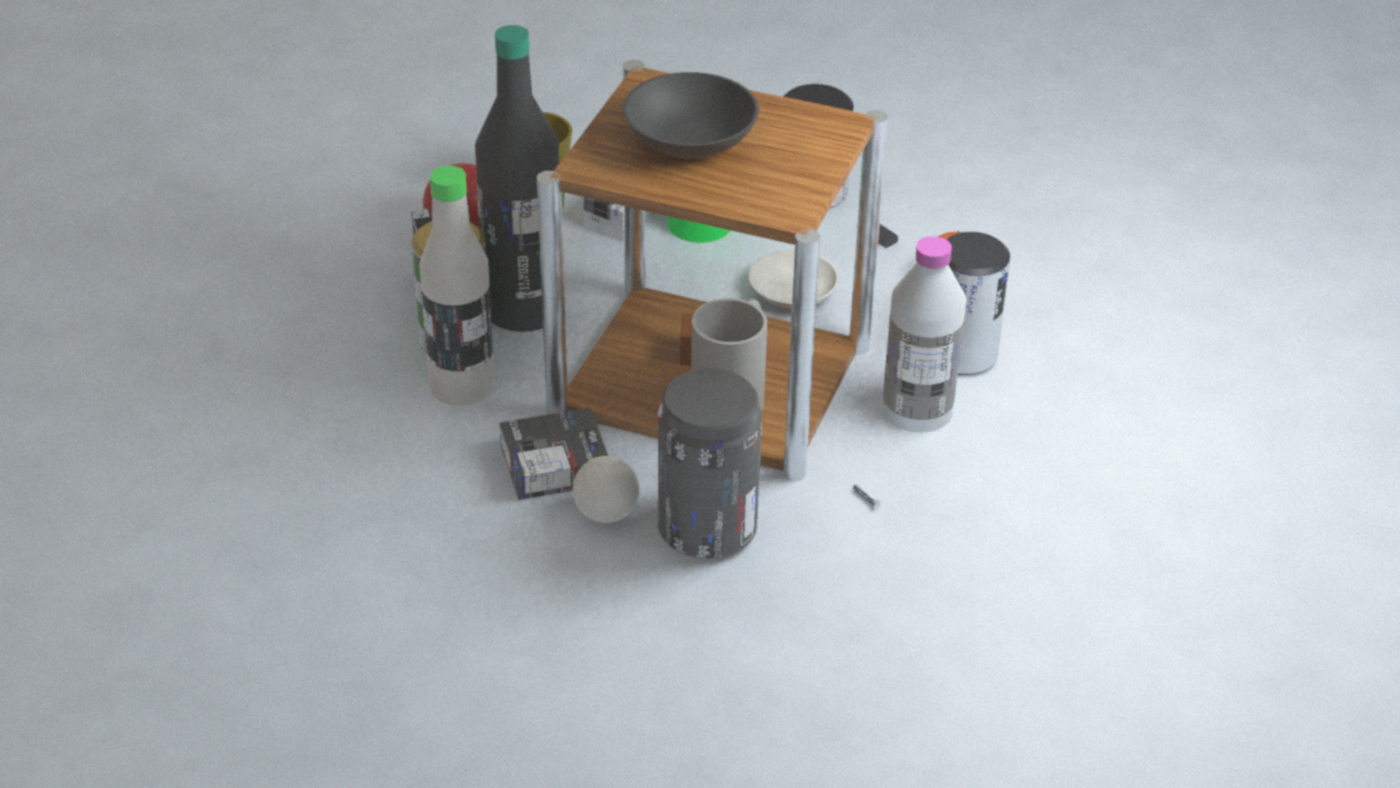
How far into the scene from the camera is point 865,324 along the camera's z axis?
2.064 m

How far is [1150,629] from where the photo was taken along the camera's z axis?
181.6cm

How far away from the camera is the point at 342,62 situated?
8.109 feet

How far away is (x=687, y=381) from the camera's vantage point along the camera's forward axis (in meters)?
1.821

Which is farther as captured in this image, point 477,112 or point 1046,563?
point 477,112

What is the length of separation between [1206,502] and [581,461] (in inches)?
21.41

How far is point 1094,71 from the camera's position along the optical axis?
248.0cm

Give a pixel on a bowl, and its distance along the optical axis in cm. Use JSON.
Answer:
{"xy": [691, 113], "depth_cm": 191.8}

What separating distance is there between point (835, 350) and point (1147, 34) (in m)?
0.713

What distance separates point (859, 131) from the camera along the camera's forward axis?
1.911 metres

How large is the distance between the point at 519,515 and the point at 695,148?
350mm

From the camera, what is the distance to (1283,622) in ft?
5.986

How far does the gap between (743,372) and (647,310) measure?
20.1 cm

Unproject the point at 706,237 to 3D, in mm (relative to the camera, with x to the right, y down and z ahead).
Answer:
(6, -156, 2216)

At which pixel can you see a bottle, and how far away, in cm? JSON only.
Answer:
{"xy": [924, 342], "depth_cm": 193.5}

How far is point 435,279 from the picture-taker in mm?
1934

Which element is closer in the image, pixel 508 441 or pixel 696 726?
pixel 696 726

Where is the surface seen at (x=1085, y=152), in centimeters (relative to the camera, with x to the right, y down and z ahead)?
(40.8, -25.5, 235.5)

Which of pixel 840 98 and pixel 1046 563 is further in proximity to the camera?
pixel 840 98
